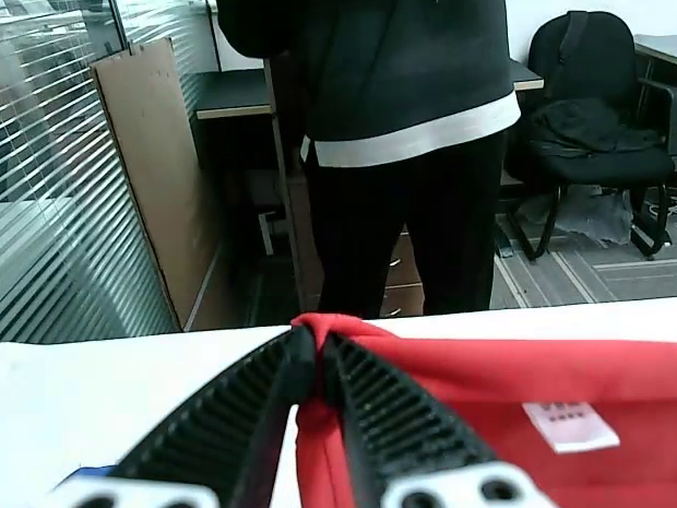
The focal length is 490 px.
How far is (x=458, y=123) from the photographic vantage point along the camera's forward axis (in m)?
0.773

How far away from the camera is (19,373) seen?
0.610m

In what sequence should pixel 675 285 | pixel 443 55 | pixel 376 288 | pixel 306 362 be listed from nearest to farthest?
pixel 306 362 → pixel 443 55 → pixel 376 288 → pixel 675 285

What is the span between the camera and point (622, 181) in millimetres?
1714

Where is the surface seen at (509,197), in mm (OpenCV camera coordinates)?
(790, -262, 2282)

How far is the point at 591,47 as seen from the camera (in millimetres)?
1859

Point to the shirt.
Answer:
(517,377)

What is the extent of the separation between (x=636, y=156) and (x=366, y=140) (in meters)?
1.375

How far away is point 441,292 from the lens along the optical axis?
1026 mm

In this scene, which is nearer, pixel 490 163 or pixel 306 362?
pixel 306 362

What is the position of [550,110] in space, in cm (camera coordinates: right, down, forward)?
(78.3, -52.7, 182.7)

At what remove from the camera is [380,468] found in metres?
0.083

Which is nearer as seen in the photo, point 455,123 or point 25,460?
point 25,460

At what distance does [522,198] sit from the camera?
226.4cm

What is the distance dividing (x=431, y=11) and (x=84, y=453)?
2.311ft

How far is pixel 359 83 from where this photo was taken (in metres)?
0.738

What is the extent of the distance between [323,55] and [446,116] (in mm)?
208

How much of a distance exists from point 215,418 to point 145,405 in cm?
51.5
